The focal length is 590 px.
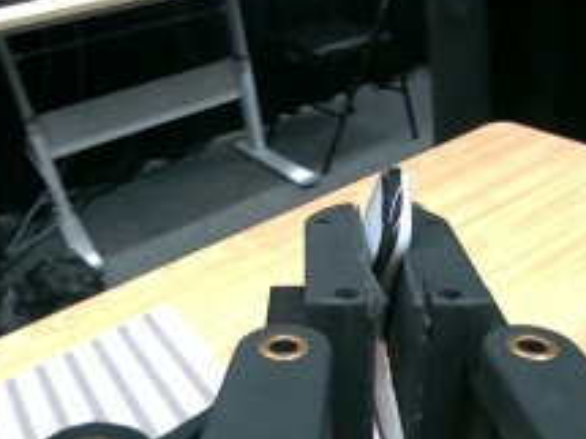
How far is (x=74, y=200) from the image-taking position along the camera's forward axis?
2.27 meters

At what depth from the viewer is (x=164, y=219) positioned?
206.6cm

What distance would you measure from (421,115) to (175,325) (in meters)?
2.13

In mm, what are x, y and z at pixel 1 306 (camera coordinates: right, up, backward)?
(-825, -249, -1709)

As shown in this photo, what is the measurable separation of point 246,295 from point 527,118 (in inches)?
53.14

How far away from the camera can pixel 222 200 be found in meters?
2.12

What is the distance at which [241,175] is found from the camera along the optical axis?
2.28 meters

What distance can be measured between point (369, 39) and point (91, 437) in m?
2.10

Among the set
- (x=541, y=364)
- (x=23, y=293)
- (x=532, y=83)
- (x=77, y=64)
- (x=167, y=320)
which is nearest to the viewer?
(x=541, y=364)

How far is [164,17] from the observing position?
222.5 centimetres

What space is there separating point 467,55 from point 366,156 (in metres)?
0.70

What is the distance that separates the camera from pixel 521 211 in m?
0.56

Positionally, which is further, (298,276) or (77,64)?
(77,64)

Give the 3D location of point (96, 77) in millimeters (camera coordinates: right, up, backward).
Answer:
(-696, 503, -2174)

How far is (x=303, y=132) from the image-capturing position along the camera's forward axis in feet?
8.32

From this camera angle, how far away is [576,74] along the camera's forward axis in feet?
4.65

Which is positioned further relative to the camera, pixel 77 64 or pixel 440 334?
pixel 77 64
